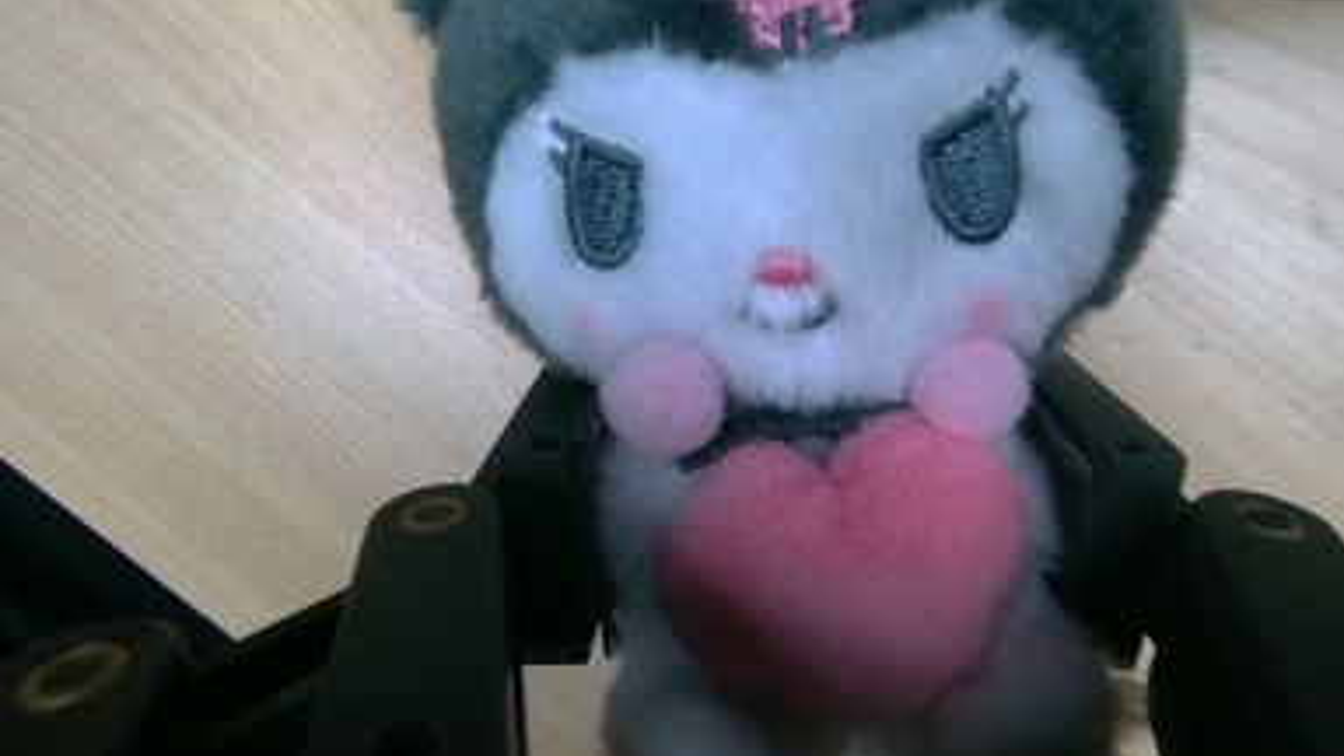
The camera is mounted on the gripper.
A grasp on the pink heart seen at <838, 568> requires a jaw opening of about 2.8 centimeters.
